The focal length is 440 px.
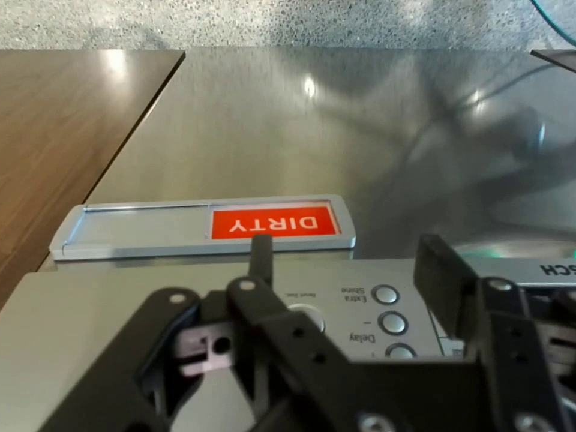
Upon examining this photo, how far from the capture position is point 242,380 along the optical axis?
11.7 cm

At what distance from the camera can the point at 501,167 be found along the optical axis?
0.380 meters

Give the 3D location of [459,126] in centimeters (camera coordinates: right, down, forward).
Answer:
(17.4, -9.1, 46.2)

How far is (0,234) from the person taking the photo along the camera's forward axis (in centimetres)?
28.4

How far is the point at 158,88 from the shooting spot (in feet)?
1.798

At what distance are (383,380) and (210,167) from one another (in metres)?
0.289

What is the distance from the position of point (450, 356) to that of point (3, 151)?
398mm

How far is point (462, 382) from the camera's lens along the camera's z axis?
9.1 centimetres

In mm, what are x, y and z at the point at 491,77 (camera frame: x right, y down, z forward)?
(286, -196, 642)

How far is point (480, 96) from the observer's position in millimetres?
558

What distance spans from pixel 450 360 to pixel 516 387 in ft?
0.068

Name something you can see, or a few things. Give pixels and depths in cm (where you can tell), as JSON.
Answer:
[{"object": "red DIRTY sign", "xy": [274, 222], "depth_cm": 26.9}, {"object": "larger round button", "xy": [312, 313]}]

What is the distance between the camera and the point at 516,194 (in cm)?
34.1

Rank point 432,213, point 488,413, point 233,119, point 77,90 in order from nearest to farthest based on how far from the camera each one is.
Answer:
point 488,413 → point 432,213 → point 233,119 → point 77,90

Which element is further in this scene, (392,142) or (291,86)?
(291,86)

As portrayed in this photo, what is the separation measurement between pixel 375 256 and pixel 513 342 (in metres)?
0.166

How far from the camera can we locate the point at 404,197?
328mm

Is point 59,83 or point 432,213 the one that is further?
point 59,83
